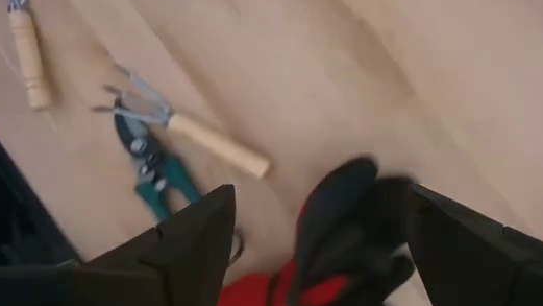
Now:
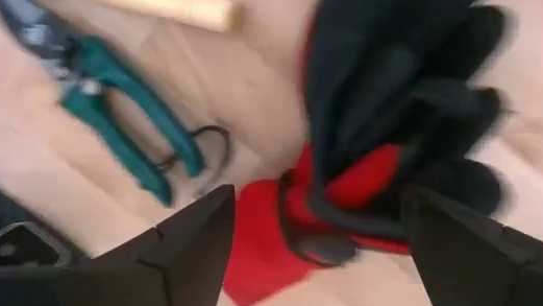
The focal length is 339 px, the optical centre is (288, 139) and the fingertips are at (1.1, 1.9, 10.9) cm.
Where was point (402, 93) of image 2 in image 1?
[354, 251]
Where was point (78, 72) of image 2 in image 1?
[155, 172]
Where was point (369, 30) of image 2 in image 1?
[342, 213]
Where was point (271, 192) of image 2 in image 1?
[263, 284]
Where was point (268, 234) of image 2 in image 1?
out of view
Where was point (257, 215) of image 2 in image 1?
[252, 301]
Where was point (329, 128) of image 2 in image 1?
[309, 258]
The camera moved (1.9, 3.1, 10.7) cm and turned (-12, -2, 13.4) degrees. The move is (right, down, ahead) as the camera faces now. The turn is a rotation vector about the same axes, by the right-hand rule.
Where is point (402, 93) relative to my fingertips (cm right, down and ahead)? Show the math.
In image 1: (354, 251)
Lens distortion: small
Without the rotation = (354, 251) rotated by (12, 2, -13.4) degrees = (379, 159)
Shift in y = 159 - 93 = 66 px
Pixels from centre = 159 - 139 = 20 px
Depth = (focal length * move down - pixels from centre * move ahead) / shift = (339 * 3.1 - 20 * 10.7) / 66 = (1050.9 - 214) / 66 = 836.9 / 66 = 12.7 cm
Right of the camera = (x - centre x) * depth / focal length = (402 - 288) * 12.7 / 339 = 4.3 cm
Down from the camera = (y - centre y) * depth / focal length = (93 - 139) * 12.7 / 339 = -1.7 cm
Offset = (right, down, depth) - fingertips = (4.3, -1.7, 12.7) - (1.1, 1.9, 10.9) = (3.2, -3.6, 1.8) cm
Would closing now pinch that exact spot? no
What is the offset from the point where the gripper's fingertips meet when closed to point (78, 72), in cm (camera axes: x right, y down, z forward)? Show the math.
In image 1: (155, 172)
Lens distortion: small
Without the rotation = (155, 172) rotated by (12, 2, -13.4) degrees = (172, 129)
Shift in x = 172 - 78 = 94 px
Pixels from centre = 172 - 288 = -116 px
Depth = (focal length * move right - pixels from centre * move ahead) / shift = (339 * 1.9 - (-116) * 10.7) / 94 = (644.1 - (-1241.2)) / 94 = 1885.3 / 94 = 20.1 cm
Right of the camera = (x - centre x) * depth / focal length = (78 - 288) * 20.1 / 339 = -12.5 cm
Down from the camera = (y - centre y) * depth / focal length = (72 - 139) * 20.1 / 339 = -4.0 cm
Offset = (right, down, depth) - fingertips = (-12.5, -4.0, 20.1) - (1.1, 1.9, 10.9) = (-13.6, -5.9, 9.2) cm
Would closing now pinch that exact spot? no
